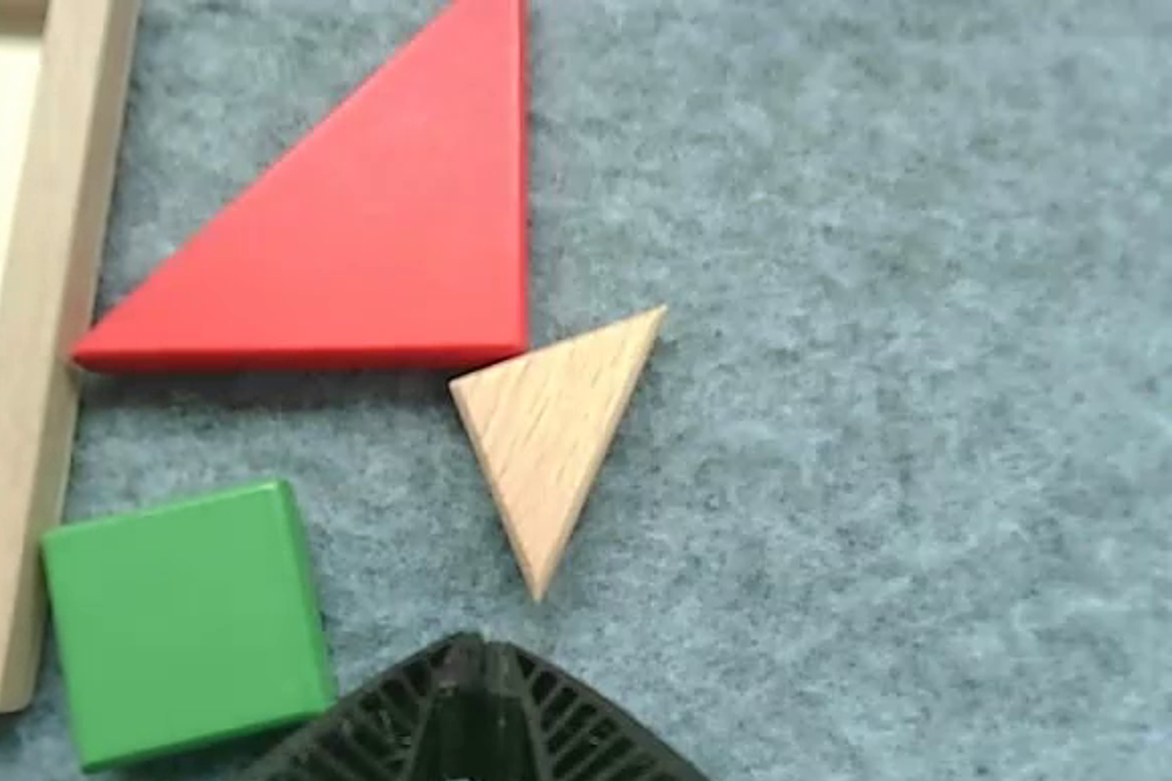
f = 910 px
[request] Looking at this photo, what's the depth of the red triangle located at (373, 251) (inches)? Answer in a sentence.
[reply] From the lens, the red triangle located at (373, 251) is about 5.4 inches away.
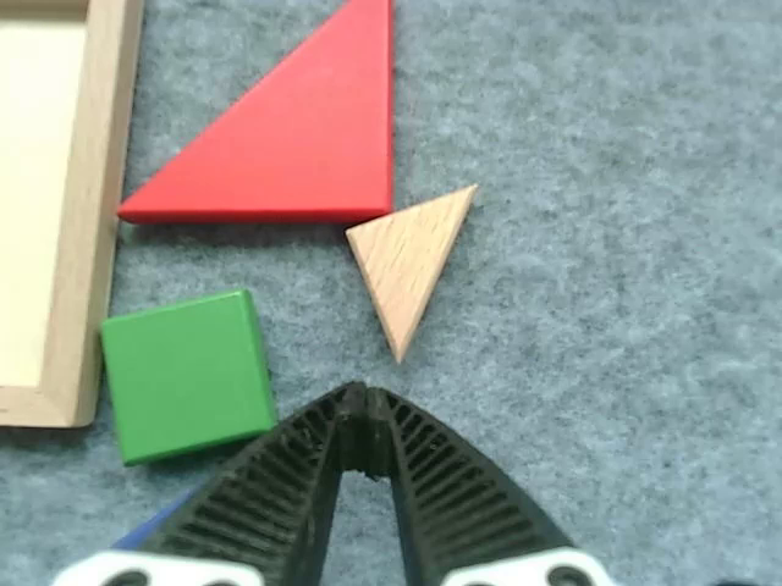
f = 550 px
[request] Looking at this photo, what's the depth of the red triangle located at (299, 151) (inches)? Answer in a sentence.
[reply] From the lens, the red triangle located at (299, 151) is about 5.4 inches away.
